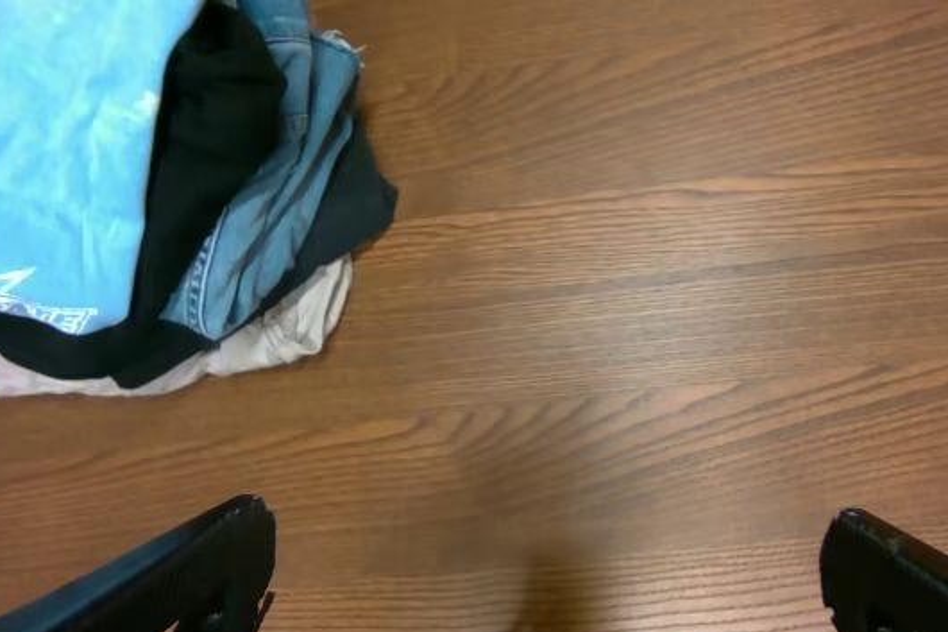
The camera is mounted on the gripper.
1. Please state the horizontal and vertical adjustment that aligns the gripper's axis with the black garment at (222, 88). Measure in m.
0.181 metres to the left / 0.049 metres up
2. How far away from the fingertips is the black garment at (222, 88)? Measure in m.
0.327 metres
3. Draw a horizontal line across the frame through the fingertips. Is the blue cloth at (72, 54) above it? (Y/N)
Y
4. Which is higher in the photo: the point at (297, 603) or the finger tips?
the finger tips
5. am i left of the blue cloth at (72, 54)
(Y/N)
N
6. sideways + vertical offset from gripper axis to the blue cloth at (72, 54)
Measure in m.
0.251 metres to the left / 0.066 metres up
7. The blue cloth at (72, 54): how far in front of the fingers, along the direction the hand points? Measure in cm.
26.0 centimetres
